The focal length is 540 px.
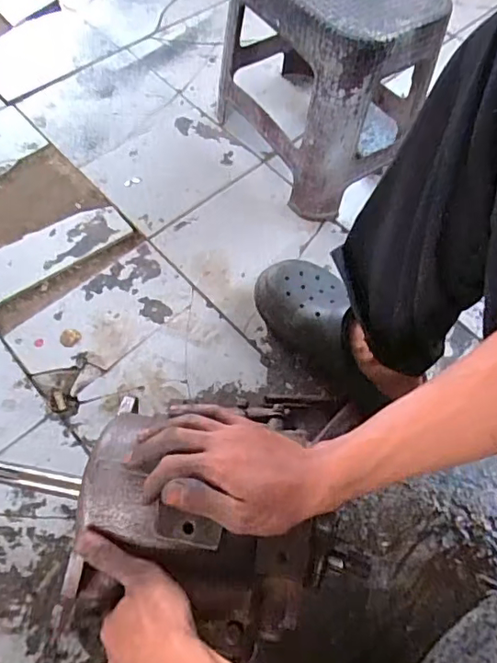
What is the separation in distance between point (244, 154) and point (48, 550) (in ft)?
2.16

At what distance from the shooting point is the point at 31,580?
0.61m

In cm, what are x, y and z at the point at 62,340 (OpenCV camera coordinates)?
(-25.5, 1.1, 73.9)

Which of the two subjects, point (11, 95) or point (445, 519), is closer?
point (445, 519)

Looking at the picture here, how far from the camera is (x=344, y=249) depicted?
2.017 feet

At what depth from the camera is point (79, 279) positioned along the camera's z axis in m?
0.79

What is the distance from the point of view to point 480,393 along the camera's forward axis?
365mm

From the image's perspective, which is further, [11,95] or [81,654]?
[11,95]

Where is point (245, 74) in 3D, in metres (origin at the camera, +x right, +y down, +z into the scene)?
(-0.005, -0.472, 0.946)

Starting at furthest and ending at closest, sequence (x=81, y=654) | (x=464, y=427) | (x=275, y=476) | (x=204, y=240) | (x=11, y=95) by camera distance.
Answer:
(x=11, y=95)
(x=204, y=240)
(x=81, y=654)
(x=275, y=476)
(x=464, y=427)

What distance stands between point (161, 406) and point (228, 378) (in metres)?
0.10

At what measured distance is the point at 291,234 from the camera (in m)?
0.84

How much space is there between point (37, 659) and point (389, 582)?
384mm

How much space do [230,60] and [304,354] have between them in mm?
486

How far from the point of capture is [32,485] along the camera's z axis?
1.920 feet

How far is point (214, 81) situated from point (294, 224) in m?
0.35

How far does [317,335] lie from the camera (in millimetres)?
720

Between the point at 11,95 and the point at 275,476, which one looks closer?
the point at 275,476

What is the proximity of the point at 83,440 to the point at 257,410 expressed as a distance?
0.22 metres

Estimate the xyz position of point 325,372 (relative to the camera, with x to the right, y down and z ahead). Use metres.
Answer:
(0.104, 0.054, 0.737)

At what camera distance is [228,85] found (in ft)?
2.82

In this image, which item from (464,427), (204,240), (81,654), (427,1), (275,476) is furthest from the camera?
(204,240)

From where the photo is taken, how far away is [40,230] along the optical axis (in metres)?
0.82
